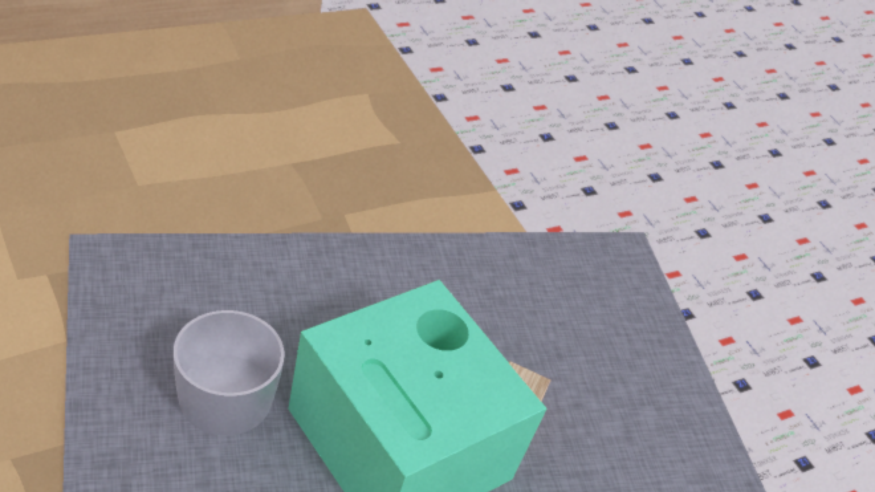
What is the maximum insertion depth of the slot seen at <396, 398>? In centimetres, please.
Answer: 0.4
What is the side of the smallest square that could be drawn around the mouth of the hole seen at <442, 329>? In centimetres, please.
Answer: 2.8
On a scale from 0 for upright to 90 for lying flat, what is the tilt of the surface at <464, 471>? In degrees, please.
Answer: 0
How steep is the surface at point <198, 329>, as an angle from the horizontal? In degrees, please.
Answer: 87
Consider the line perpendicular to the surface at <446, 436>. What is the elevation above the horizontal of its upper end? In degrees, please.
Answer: 90
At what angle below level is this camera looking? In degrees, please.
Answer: 43
